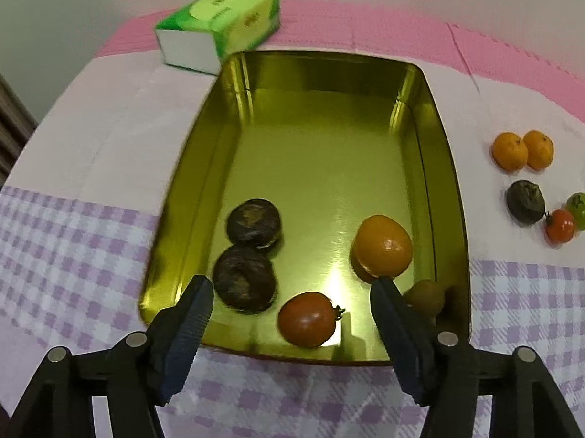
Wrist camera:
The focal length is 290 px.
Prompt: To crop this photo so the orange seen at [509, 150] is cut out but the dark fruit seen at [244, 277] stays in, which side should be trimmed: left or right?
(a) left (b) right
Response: (b)

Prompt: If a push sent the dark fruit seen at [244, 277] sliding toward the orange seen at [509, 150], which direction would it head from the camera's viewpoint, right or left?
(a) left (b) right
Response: (b)

